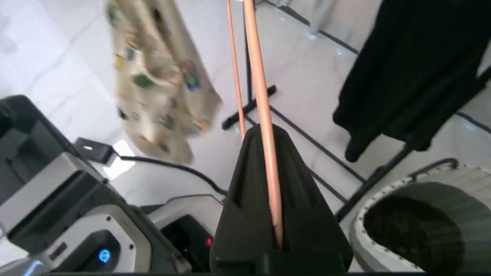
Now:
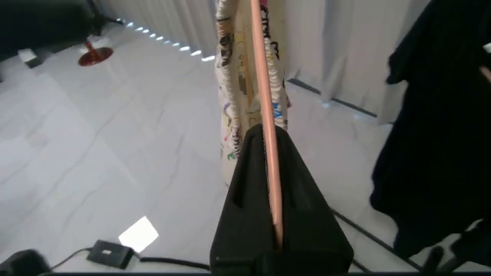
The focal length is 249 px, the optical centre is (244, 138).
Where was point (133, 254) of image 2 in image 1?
[113, 152]
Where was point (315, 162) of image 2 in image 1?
[293, 89]
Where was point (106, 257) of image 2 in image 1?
[87, 152]
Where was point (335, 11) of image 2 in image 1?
out of view
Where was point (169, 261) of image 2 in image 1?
[147, 161]
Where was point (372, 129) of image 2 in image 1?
[351, 65]
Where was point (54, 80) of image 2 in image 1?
out of view
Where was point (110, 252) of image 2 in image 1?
[90, 148]
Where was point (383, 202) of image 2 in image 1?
[344, 115]
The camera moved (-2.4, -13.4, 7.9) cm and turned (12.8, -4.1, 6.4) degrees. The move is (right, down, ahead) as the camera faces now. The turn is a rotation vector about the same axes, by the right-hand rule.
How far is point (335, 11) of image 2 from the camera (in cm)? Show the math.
Same point in image 1: out of view, so can't triangulate
Depth ≈ 129.7 cm
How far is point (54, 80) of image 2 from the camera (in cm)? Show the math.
Same point in image 1: out of view, so can't triangulate
Depth ≈ 256.1 cm
